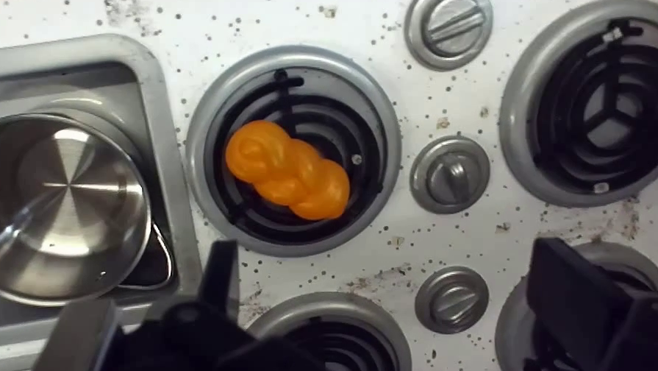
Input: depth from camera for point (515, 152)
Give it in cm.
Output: About 36 cm.
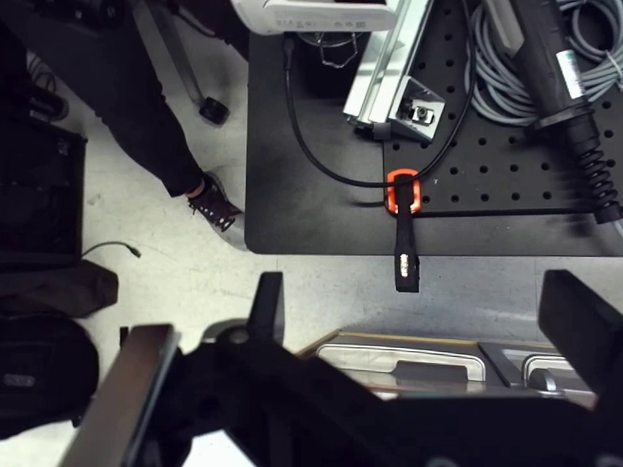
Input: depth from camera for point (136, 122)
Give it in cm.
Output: About 83 cm.
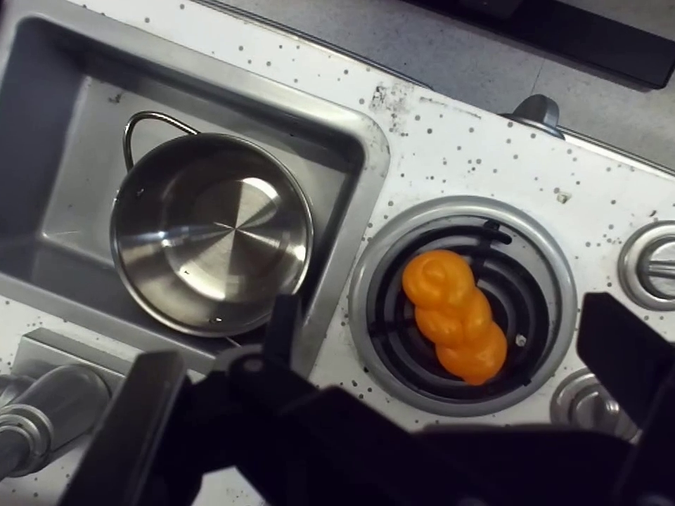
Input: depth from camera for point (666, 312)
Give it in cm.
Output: About 31 cm.
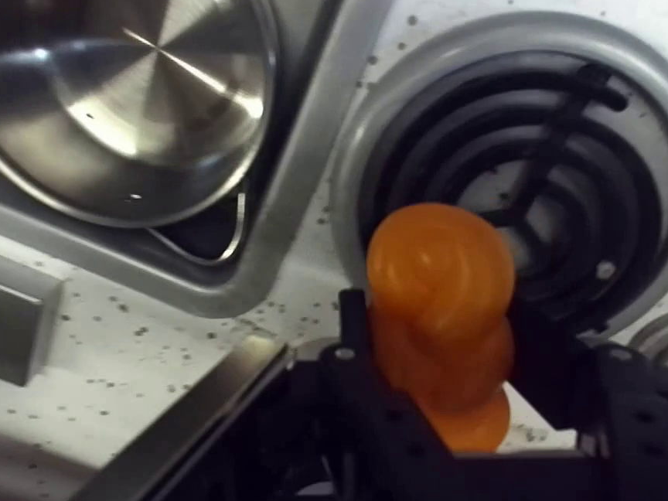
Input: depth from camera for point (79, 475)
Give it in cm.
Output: About 31 cm.
